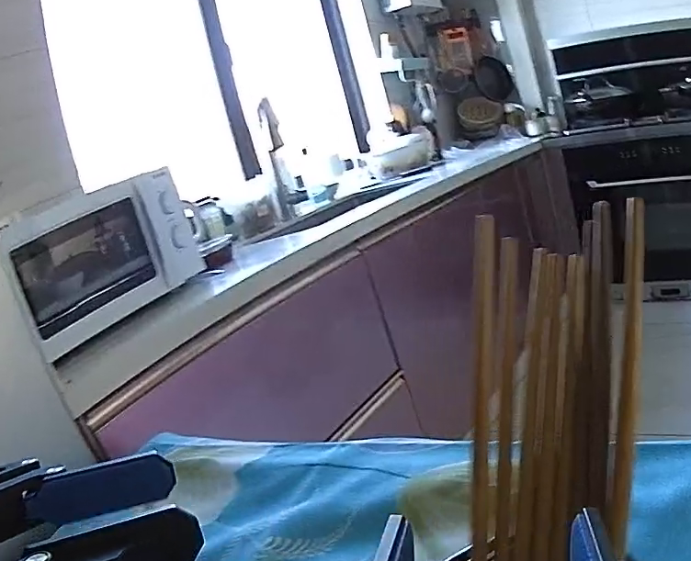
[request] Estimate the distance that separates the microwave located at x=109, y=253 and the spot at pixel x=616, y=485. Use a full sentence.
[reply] The distance separating the microwave located at x=109, y=253 and the spot at pixel x=616, y=485 is roughly 100.3 centimeters.
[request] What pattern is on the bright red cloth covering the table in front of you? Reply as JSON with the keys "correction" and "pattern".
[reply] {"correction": "The cloth is blue, not bright red.", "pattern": "pale leaf-like shapes and yellowish-green patches"}
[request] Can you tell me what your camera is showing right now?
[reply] I see a tilted view of a kitchen with a counter running under a bright window, a stove at the far end, and a bunch of upright wooden chopsticks close by on a cloth-covered table.
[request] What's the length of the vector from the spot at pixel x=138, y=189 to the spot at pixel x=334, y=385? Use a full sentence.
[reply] Measured in 3D, the distance from the spot at pixel x=138, y=189 to the spot at pixel x=334, y=385 is 55.8 centimeters.
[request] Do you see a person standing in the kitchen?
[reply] No, nobody is in view.
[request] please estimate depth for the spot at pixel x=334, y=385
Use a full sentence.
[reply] The camera's distance to the spot at pixel x=334, y=385 comes out to 113.9 centimeters.
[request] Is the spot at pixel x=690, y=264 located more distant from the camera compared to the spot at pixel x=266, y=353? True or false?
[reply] True.
